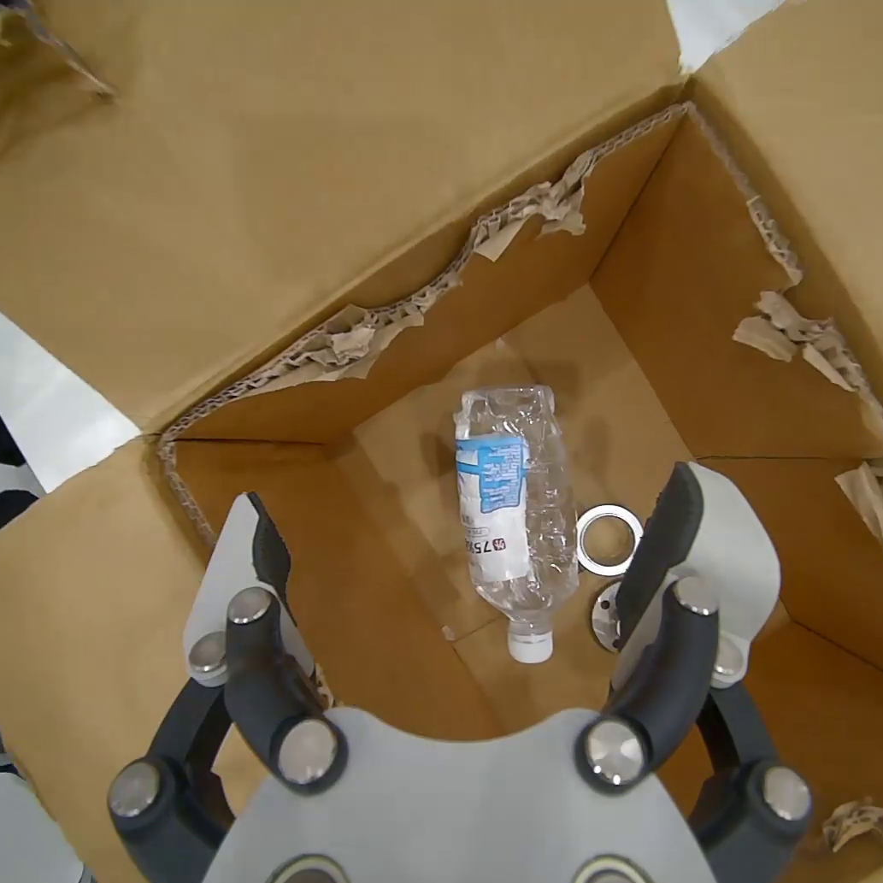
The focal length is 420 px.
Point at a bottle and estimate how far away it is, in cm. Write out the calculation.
Position in the image: (509, 528)
Edges: (497, 387), (543, 663)
Size in pixels = √((543 − 497)² + (663 − 387)²) = 280 px
Actual size ≈ 17.6 cm
Depth = focal length × actual size ÷ size in pixels = 420 × 17.6 ÷ 280 = 26.4 cm
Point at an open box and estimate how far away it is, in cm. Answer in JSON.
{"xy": [373, 212], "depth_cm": 13.1}
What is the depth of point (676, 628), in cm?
6.9
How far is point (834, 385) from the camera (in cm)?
14.8
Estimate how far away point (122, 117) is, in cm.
10.2
